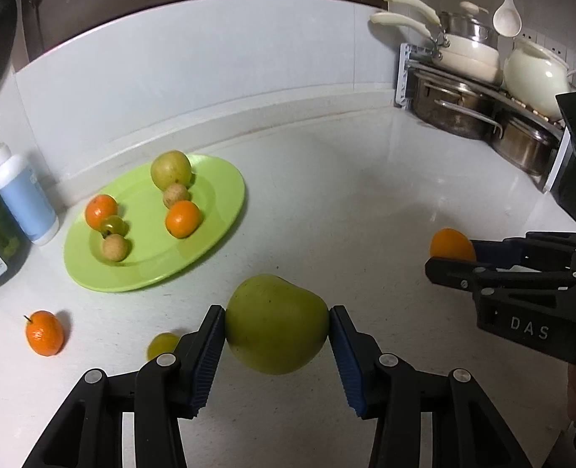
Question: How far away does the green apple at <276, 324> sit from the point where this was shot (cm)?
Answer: 9.5cm.

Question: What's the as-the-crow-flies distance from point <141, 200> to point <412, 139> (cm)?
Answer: 43.7cm.

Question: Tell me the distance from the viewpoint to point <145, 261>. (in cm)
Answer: 20.5cm.

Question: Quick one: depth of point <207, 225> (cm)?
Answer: 22.8cm.

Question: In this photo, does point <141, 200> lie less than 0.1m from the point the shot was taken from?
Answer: No.

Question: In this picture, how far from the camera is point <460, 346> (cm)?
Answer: 14.6cm.

